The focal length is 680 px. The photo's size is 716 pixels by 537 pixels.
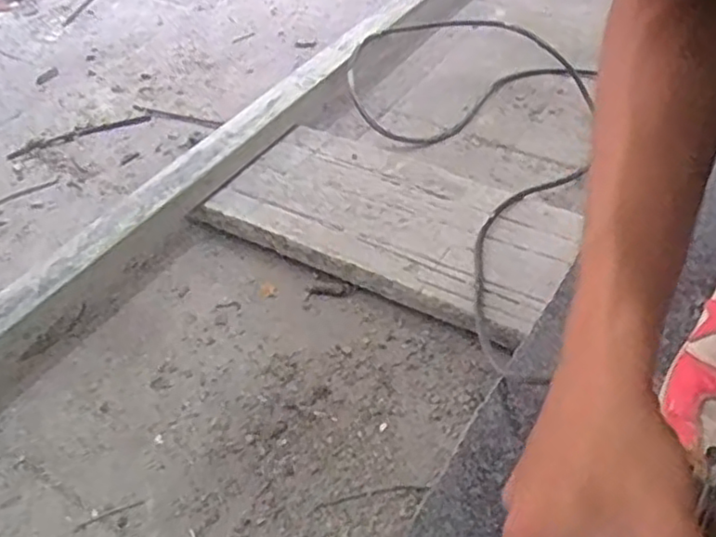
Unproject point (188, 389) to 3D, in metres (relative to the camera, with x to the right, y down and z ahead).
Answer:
(-0.129, 0.092, 0.523)

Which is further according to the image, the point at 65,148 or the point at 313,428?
the point at 65,148

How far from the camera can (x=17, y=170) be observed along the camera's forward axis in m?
0.745

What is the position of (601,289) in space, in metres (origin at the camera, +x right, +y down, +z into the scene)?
(0.101, 0.009, 0.278)

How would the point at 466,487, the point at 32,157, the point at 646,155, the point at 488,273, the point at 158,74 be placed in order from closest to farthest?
the point at 646,155
the point at 466,487
the point at 488,273
the point at 32,157
the point at 158,74

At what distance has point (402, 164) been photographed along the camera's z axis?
654 mm

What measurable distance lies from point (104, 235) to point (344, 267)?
19.7 centimetres

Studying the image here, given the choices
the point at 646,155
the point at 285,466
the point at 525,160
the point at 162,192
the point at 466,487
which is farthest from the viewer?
the point at 525,160

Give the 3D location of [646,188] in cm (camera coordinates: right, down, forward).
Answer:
(12.9, -3.6, 29.6)

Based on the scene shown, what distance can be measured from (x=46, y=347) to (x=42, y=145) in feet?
1.022

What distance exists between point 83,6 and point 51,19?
0.048 metres

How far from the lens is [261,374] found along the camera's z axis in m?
0.527

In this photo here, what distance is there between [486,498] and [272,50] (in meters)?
0.689

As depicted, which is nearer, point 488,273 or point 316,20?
point 488,273

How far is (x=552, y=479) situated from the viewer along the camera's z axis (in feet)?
0.886

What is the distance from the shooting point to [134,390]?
1.727 ft

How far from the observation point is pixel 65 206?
0.697 metres

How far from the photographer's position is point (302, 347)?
21.28 inches

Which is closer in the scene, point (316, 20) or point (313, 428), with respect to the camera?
point (313, 428)

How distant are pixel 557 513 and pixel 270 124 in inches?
19.44

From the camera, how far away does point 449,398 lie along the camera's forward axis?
0.500m

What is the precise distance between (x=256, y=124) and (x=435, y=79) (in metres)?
0.266

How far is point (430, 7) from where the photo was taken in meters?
0.839
